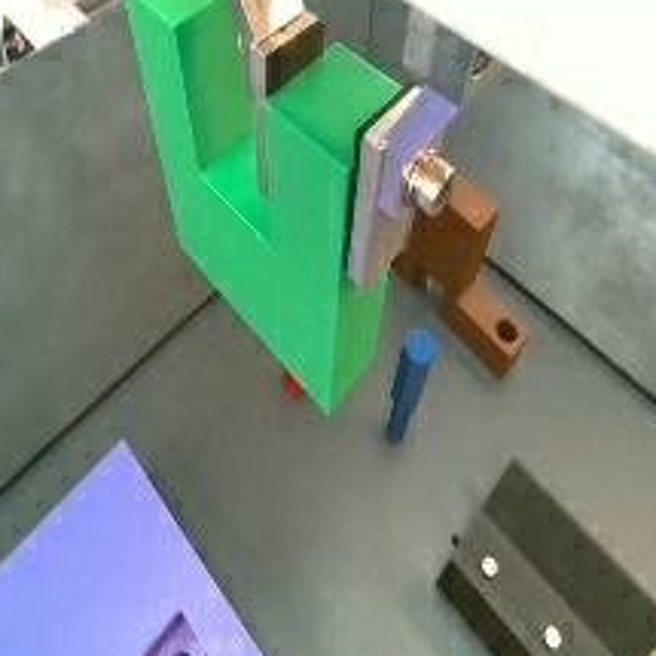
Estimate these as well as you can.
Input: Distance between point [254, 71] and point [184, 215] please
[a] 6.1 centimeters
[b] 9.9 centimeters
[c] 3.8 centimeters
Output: b
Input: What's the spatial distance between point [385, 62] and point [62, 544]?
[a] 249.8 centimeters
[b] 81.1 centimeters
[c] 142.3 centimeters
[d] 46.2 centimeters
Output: d
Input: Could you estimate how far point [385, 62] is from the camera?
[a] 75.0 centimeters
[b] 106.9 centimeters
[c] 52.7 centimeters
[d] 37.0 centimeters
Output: c
